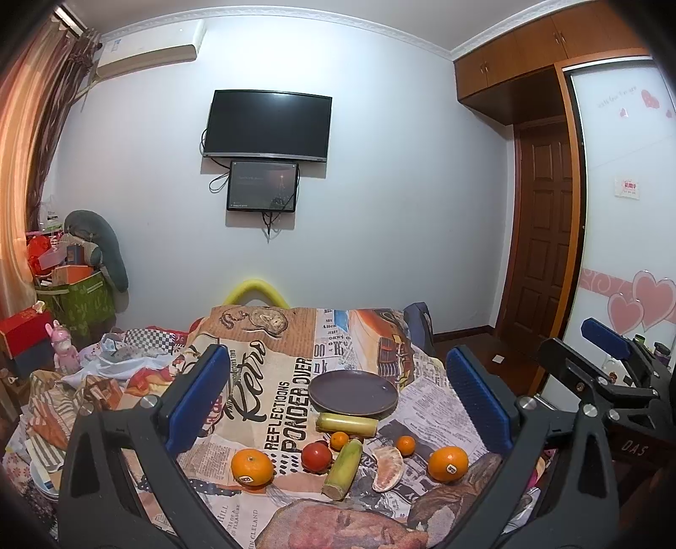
(1) Along the viewing direction, how far away is the spot at (x=380, y=184)?
Solution: 1.64 meters
(2) Distance, the spot at (x=380, y=184) to the spot at (x=301, y=188)?
Solution: 0.52 meters
(3) Which one is less deep in the scene, the spot at (x=363, y=355) or the spot at (x=472, y=115)?
Solution: the spot at (x=363, y=355)
(4) distance camera the spot at (x=301, y=188)
Solution: 1.51 meters
